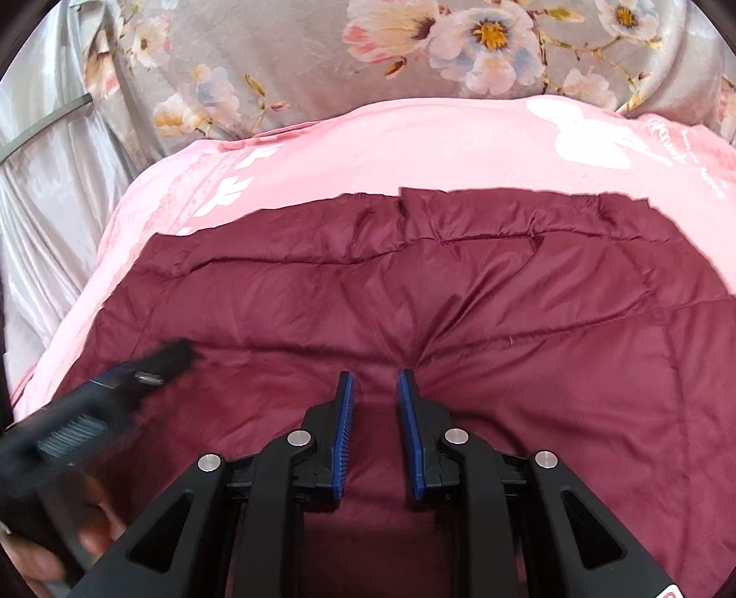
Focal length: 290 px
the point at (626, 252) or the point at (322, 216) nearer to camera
point at (626, 252)
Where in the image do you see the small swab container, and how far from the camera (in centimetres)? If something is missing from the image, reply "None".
None
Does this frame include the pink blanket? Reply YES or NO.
YES
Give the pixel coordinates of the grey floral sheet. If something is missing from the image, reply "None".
(302, 60)
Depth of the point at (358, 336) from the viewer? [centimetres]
13.6
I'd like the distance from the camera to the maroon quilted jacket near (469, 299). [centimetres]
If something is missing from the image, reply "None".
12.7
